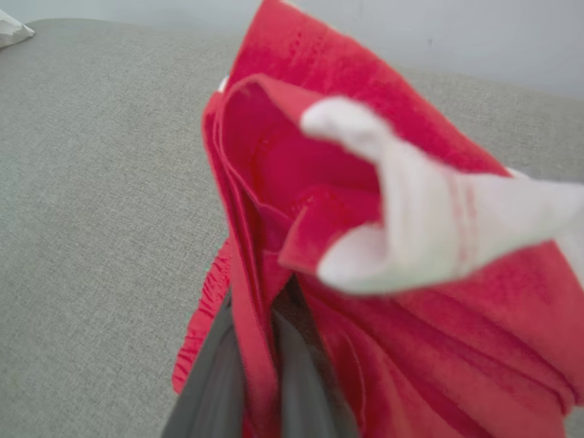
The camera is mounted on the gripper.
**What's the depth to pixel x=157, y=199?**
19.1 cm

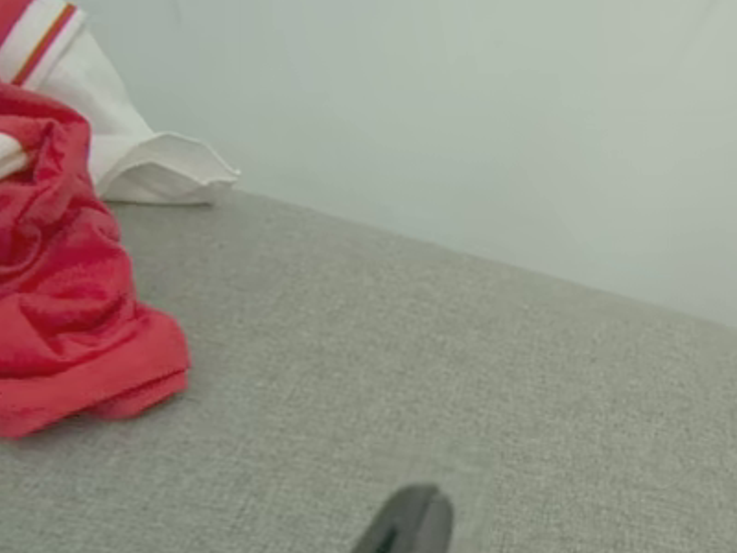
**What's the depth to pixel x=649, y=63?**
55.1 cm

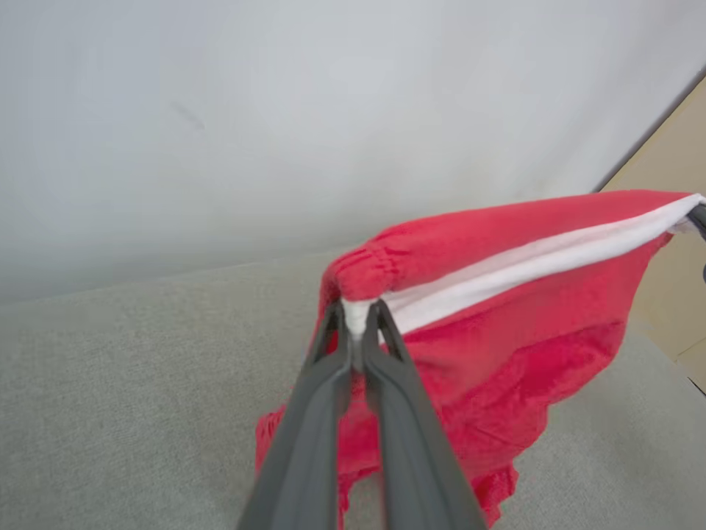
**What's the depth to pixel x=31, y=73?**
29.3 cm

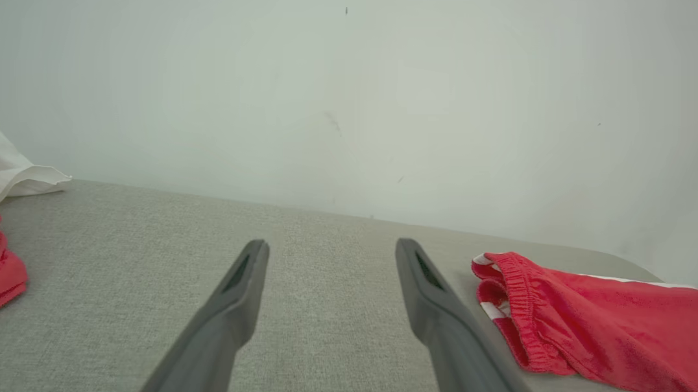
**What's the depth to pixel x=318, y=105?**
52.2 cm

